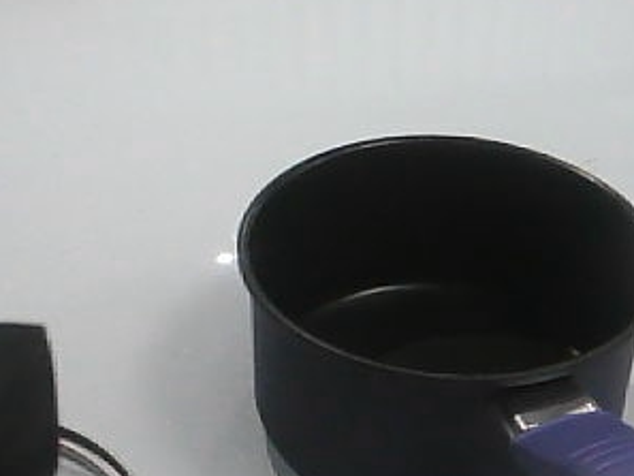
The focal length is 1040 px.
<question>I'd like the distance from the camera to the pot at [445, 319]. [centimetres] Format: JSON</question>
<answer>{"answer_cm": 51.1}</answer>
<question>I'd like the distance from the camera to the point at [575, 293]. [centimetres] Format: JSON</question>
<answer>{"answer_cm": 47.5}</answer>
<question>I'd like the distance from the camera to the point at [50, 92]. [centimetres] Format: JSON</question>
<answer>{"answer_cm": 71.6}</answer>
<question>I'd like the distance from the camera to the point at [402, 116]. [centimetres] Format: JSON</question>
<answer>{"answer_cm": 69.0}</answer>
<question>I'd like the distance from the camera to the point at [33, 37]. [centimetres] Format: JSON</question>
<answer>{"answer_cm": 78.8}</answer>
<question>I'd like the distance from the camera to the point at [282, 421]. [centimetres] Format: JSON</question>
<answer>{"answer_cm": 42.1}</answer>
